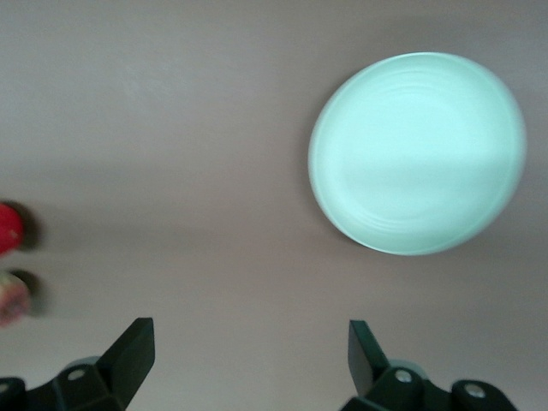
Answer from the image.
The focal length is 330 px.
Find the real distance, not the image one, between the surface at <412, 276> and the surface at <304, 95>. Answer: Just about 10.5 inches.
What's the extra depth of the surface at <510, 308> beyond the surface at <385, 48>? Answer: It's 2.3 inches farther away.
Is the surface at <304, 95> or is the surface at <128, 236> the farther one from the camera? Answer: The farther one is the surface at <128, 236>.
